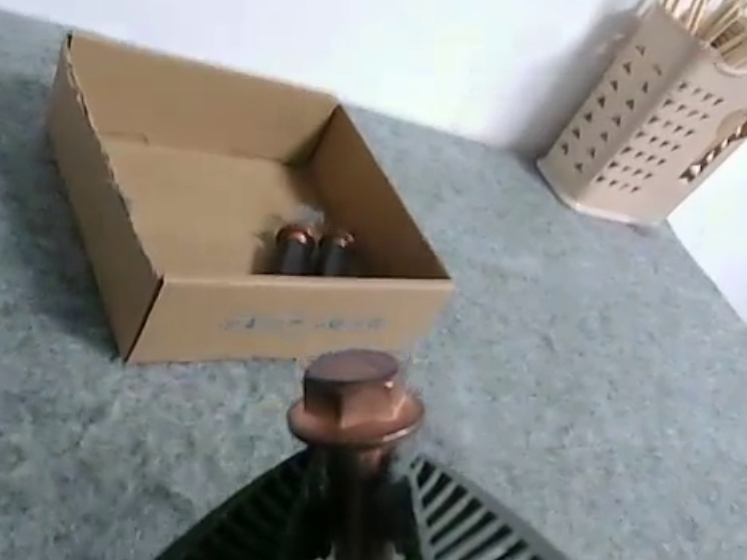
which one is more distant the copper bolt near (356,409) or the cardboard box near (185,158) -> the cardboard box
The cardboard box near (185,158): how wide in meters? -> 0.163 m
